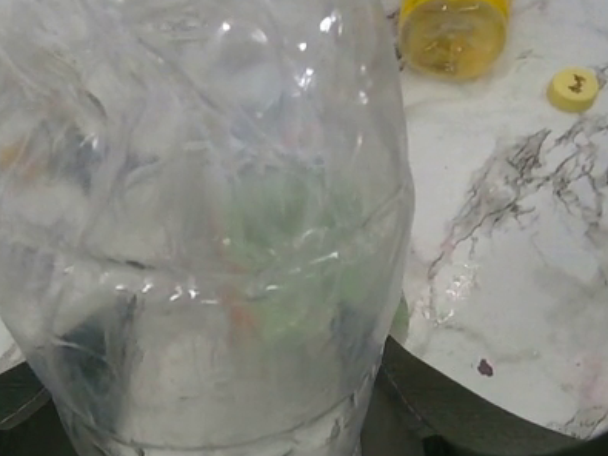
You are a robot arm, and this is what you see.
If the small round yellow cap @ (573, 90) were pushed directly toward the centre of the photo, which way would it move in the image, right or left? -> left
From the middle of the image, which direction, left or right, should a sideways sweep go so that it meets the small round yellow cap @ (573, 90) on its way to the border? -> right
